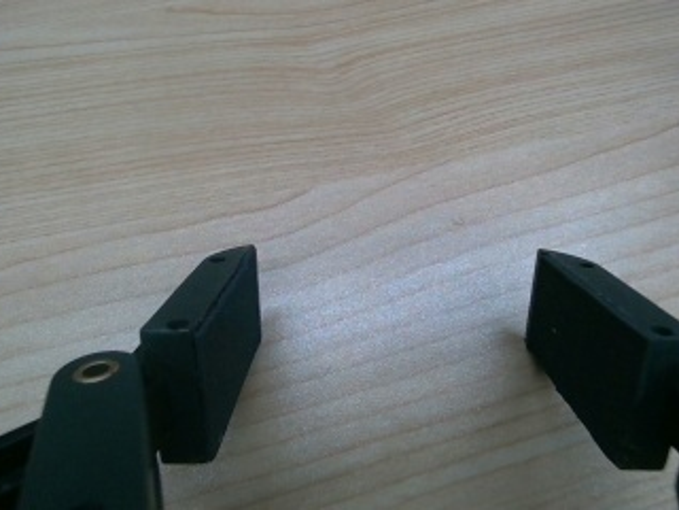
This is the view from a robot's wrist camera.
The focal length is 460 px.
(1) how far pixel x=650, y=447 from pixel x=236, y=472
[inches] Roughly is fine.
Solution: 3 inches
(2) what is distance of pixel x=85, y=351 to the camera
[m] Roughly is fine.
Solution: 0.11 metres
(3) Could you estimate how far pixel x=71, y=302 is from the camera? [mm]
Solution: 115 millimetres
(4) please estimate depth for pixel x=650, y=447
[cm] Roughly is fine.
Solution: 7 centimetres
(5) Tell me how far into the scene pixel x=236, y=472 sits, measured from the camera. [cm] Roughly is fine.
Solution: 10 centimetres
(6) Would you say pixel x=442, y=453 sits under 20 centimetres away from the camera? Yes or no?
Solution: yes
